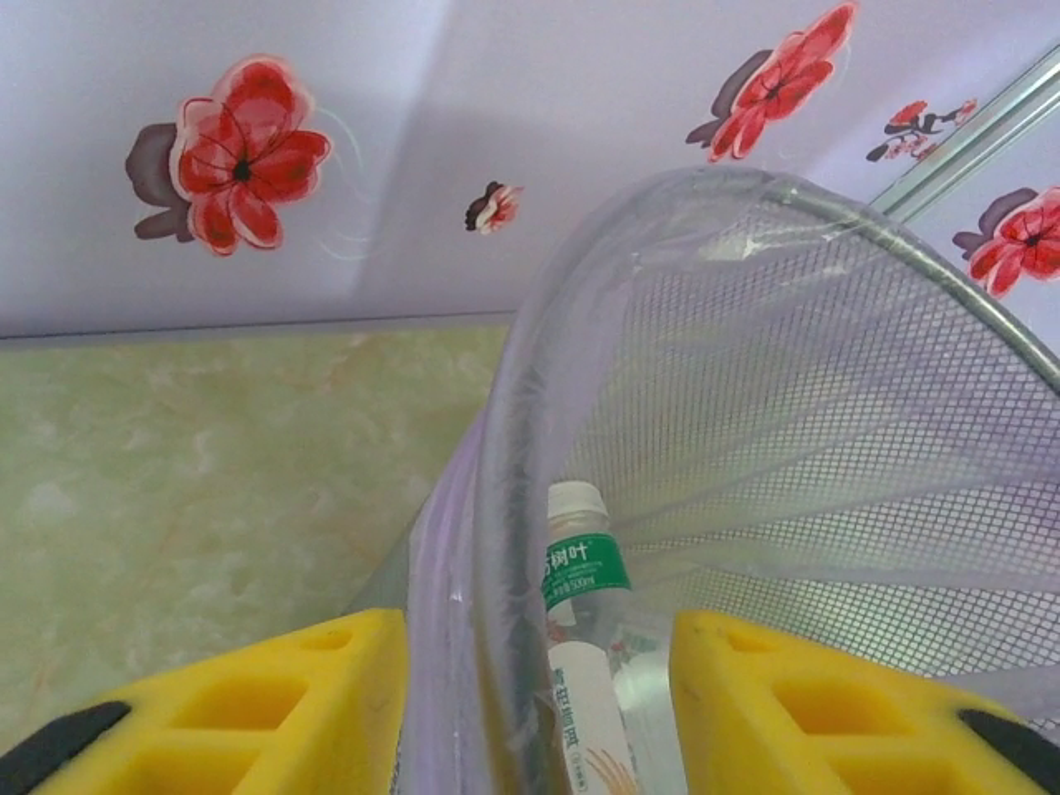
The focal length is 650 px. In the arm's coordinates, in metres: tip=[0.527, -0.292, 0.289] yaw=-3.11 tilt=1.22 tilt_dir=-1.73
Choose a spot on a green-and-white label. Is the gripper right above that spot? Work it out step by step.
Green-and-white label: pixel (583, 563)
Spot straight below the gripper: (249, 787)
Offset right in the picture ≈ 0.110 m
Offset up in the picture ≈ 0.091 m
Picture right, in the arm's axes = (cos(yaw), sin(yaw)) = (cos(-3.11), sin(-3.11)) = (-1.000, -0.032)
Picture up, in the arm's axes = (-sin(yaw), cos(yaw)) = (0.032, -1.000)
Move = offset right × picture right + offset up × picture up = 0.110 × (-1.000, -0.032) + 0.091 × (0.032, -1.000) = (-0.107, -0.095) m
Target = tip + move = (0.527, -0.292) + (-0.107, -0.095) = (0.420, -0.387) m
Length of the move = √((-0.107)² + (-0.095)²) = 0.143 m
Lined up (within 0.02 m)? 0.143 ≥ 0.02, so no
